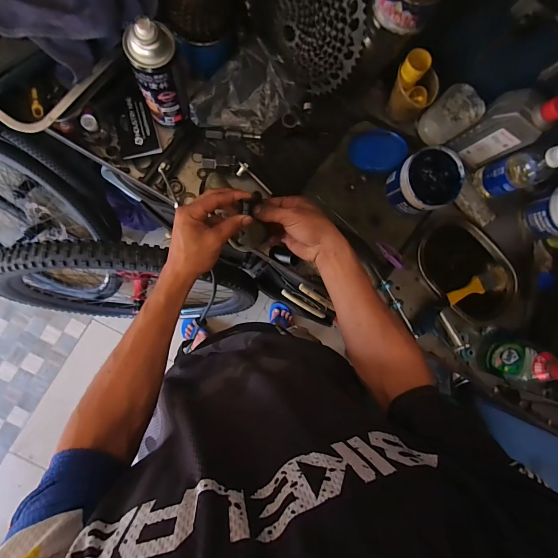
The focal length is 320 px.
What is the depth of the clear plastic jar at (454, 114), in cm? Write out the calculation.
Edge pixels: (419, 137), (477, 93)
Actual span ≈ 13.0 cm
Span in pixels = sqrt((477 - 419)^2 + (137 - 93)^2) = 73 px
Depth = focal length * actual span / span in pixels = 320 * 13.0 / 73 = 57.0 cm
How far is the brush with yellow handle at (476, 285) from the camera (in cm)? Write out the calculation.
Edge pixels: (446, 294), (508, 275)
Actual span ≈ 12.3 cm
Span in pixels = sqrt((508 - 446)^2 + (294 - 275)^2) = 65 px
Depth = focal length * actual span / span in pixels = 320 * 12.3 / 65 = 60.6 cm
